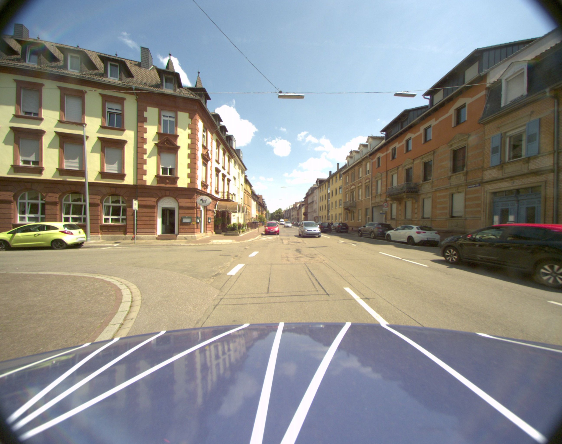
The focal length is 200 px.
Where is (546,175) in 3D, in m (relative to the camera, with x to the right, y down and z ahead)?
(12.79, -2.35, 9.55)

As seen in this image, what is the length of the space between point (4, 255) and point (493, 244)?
65.6 ft

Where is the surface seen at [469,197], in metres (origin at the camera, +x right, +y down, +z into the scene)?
(12.71, -1.83, 13.38)

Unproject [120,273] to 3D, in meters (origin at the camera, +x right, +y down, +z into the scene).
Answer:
(-5.46, 1.66, 6.67)

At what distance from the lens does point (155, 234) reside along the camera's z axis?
1541 centimetres

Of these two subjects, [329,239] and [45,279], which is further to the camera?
[329,239]

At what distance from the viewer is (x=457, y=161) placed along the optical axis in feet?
47.6

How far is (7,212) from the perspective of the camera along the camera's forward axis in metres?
12.9

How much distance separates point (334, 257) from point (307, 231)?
390 inches

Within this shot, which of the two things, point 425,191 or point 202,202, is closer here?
point 202,202

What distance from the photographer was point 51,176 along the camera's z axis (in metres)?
13.5

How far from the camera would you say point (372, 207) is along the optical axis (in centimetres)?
2647

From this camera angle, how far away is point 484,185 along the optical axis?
1228cm

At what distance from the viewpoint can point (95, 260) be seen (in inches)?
334

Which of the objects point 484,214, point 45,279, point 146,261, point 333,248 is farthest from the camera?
point 484,214

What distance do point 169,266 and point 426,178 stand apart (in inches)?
815

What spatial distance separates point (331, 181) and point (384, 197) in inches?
930

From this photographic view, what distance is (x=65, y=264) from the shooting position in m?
7.92

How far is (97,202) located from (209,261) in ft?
40.5

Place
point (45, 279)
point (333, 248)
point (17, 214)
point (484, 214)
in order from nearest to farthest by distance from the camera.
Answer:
1. point (45, 279)
2. point (333, 248)
3. point (484, 214)
4. point (17, 214)

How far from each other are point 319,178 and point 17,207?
188ft

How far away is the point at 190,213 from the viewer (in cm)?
1599

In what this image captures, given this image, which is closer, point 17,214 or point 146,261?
point 146,261
